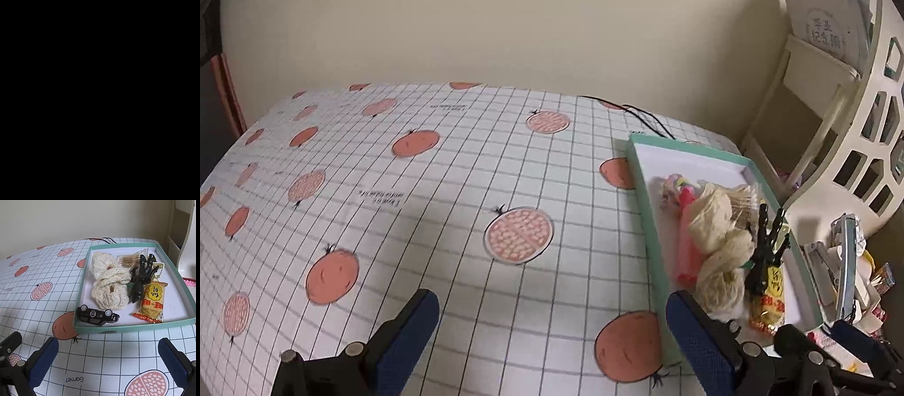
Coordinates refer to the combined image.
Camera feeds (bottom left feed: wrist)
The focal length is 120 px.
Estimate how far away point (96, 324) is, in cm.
19.8
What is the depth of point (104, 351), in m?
0.19
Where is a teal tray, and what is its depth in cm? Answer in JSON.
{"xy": [136, 328], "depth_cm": 18.5}
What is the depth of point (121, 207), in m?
0.41
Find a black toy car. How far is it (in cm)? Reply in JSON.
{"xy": [97, 315], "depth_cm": 19.4}
